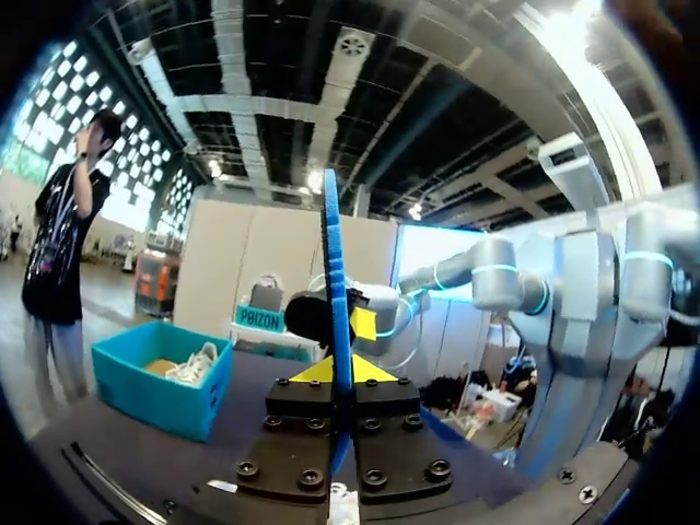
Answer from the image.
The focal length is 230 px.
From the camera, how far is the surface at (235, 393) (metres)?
0.56 m.

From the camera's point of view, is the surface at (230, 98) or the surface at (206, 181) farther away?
The surface at (206, 181).

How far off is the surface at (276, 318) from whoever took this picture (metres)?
1.72 m.

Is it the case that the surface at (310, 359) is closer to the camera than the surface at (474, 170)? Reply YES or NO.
YES.

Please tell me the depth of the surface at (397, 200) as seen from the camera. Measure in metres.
7.05 m.

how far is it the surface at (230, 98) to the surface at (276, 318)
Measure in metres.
4.90 m.

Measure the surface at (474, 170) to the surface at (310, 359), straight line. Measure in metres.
5.52 m.

